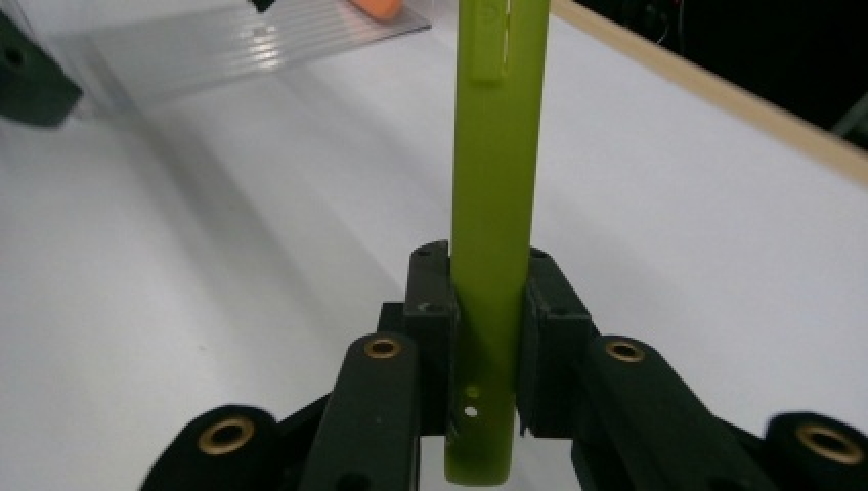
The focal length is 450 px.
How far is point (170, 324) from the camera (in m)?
0.175
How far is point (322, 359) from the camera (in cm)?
17.3
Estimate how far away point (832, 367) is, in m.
0.198
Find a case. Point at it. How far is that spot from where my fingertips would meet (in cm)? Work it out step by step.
Where the fingertips would meet: at (468, 271), depth ≈ 11.2 cm
Case: at (496, 205), depth ≈ 7.9 cm
Forward = object depth - fingertip depth = 7.9 - 11.2 = -3.3 cm
Right of the fingertips ≈ 0.2 cm
Down from the fingertips ≈ -1.4 cm
Straight-line distance = sqrt(forward^2 + right^2 + down^2) = sqrt((-3.3)^2 + 0.2^2 + (-1.4)^2) = 3.6 cm
